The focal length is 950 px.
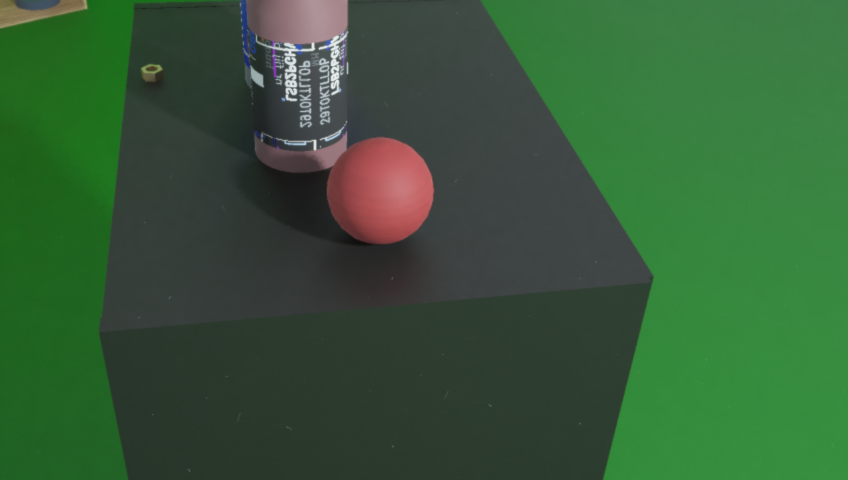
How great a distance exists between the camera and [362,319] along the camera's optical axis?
47.6 centimetres

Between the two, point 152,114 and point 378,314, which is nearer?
point 378,314

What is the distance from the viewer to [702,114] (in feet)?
7.266

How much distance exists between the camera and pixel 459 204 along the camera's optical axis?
21.71 inches

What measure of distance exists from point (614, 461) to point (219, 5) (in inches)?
34.96

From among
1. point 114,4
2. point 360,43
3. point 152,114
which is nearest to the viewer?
point 152,114

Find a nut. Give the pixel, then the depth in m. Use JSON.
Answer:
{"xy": [152, 73], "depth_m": 0.649}

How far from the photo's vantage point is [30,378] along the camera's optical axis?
1.421 m

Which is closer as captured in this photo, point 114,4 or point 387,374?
point 387,374

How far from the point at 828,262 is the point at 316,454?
148.4cm

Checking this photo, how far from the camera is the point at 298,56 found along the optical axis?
20.67 inches

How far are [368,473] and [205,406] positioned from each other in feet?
0.361

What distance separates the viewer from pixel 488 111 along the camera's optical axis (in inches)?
25.37

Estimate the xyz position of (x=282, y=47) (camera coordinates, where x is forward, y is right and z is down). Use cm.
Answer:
(52.2, -7.8, -10.6)

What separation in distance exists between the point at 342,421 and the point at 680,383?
3.525 feet

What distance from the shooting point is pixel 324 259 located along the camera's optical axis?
503 mm

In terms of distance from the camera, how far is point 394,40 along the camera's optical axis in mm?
729

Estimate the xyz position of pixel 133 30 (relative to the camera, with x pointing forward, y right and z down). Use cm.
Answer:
(71.9, -22.0, -15.9)
